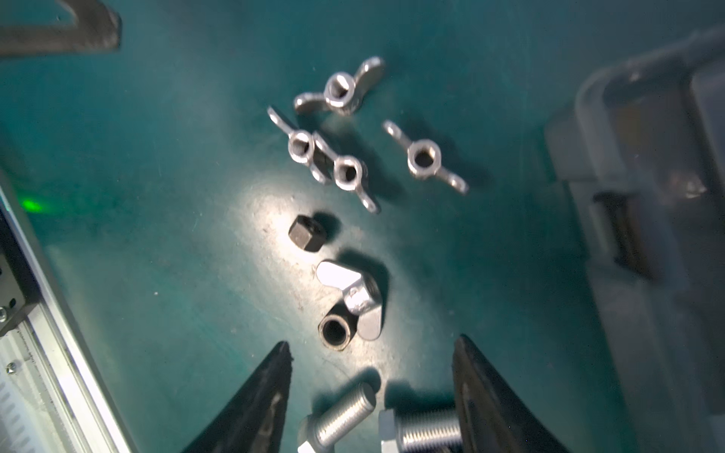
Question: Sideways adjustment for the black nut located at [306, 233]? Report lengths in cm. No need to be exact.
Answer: left: 3 cm

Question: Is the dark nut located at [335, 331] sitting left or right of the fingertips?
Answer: left

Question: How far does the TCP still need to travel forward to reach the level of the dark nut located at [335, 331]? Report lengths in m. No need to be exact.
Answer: 0.05 m

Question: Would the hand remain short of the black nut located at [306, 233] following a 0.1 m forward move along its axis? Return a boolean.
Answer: false

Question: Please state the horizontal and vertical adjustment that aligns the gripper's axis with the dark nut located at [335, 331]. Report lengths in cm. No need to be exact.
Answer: left: 2 cm / down: 4 cm

